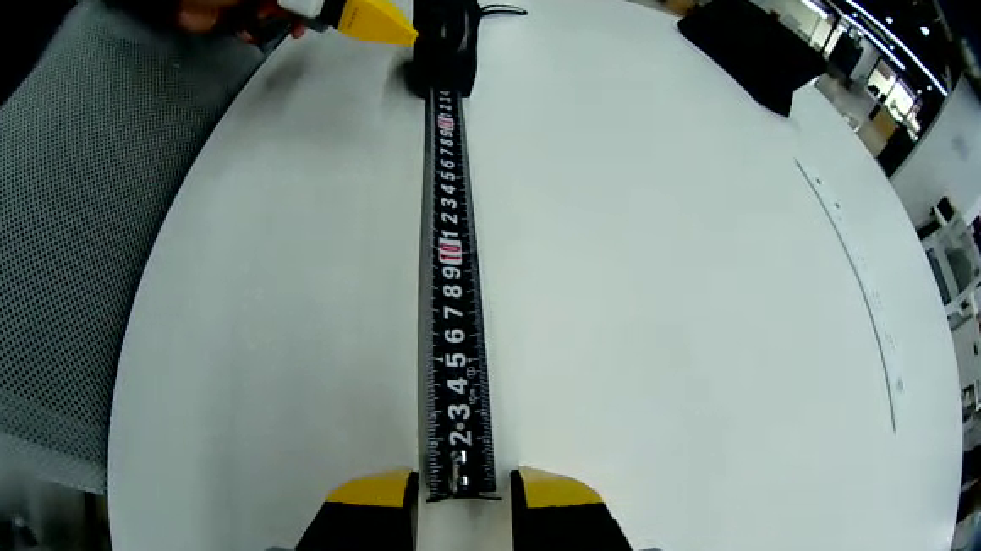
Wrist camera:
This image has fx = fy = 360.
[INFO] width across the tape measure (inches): 0.9
